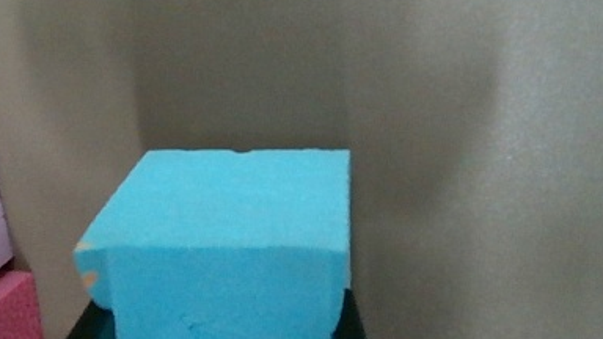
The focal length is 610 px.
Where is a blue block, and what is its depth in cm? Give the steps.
Location: (215, 255)
Edge pixels: (113, 309), (339, 309)
Size in pixels = 339 − 113 = 226 px
Physical size ≈ 5.0 cm
Distance from the camera = focal length × physical size ÷ size in pixels = 610 × 5.0 ÷ 226 = 13.5 cm
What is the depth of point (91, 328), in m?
0.135
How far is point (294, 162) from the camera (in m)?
0.168
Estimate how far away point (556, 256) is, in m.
0.177
